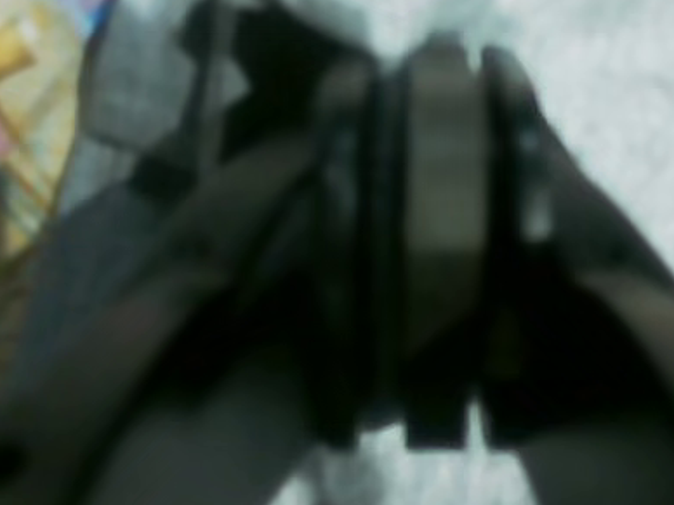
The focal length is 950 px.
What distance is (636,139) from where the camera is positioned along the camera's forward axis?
16.5 cm

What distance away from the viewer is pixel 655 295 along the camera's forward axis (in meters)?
0.081

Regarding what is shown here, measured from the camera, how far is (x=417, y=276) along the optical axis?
95 mm

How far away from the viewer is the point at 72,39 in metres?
0.157

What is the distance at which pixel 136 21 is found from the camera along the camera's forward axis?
0.489ft

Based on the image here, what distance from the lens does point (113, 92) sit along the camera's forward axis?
150 millimetres
